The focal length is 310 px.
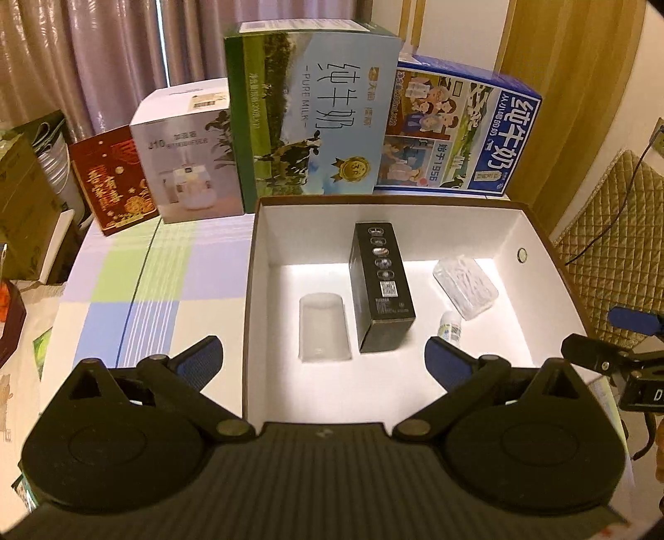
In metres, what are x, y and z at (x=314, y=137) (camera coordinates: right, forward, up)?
(-0.012, 0.381, 0.165)

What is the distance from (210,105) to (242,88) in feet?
0.164

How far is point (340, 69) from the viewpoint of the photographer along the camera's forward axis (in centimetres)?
30.9

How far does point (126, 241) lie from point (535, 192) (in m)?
0.967

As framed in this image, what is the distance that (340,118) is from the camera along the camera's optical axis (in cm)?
36.4

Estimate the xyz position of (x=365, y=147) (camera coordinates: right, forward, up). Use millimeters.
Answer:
(58, 408, 162)

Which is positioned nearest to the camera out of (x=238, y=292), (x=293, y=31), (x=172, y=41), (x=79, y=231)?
(x=293, y=31)

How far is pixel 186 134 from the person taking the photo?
0.339 m

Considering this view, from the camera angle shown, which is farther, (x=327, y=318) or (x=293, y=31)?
(x=327, y=318)

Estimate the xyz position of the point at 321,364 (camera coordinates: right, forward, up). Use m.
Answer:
(-0.002, 0.327, -0.110)

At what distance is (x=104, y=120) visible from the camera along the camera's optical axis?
1028 mm

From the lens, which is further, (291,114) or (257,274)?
(291,114)

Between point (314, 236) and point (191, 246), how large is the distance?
190mm

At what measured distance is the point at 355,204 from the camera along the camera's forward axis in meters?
0.335

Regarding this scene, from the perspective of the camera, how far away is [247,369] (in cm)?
20.8

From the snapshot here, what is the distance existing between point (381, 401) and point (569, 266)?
2.673 feet

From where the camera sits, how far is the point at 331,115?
0.360 meters

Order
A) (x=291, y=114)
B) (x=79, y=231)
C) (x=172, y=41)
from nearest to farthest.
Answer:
(x=291, y=114), (x=172, y=41), (x=79, y=231)

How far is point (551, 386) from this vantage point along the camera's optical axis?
7.1 cm

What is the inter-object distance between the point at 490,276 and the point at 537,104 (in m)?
0.311

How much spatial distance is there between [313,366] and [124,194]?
0.369 m

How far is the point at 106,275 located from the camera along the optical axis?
0.377 m

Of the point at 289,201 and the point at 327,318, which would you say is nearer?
the point at 289,201
